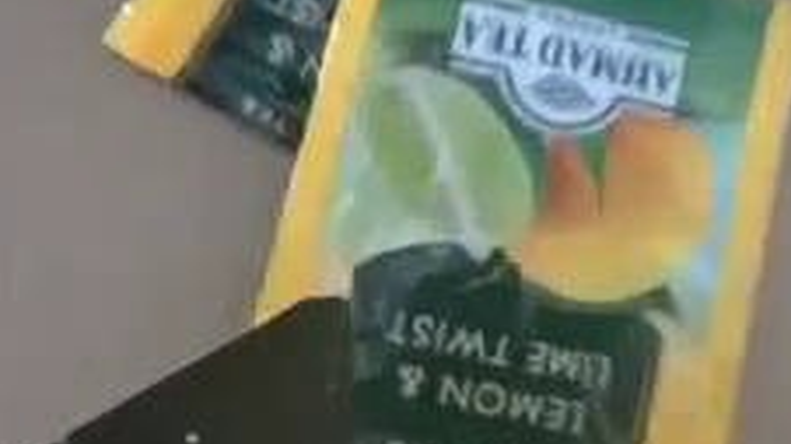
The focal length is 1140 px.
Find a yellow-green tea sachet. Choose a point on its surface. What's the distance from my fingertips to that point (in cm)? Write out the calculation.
Where the fingertips would meet: at (678, 347), depth: about 10.9 cm
Yellow-green tea sachet: at (526, 211), depth: about 15.7 cm
Ahead = object depth - fingertip depth = 15.7 - 10.9 = 4.8 cm
Right of the fingertips: about -1.6 cm
Down from the fingertips: about -1.1 cm
Distance = sqrt(ahead^2 + right^2 + down^2) = sqrt(4.8^2 + (-1.6)^2 + (-1.1)^2) = 5.2 cm
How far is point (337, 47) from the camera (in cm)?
16.0
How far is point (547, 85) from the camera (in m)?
0.16
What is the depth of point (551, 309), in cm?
15.5
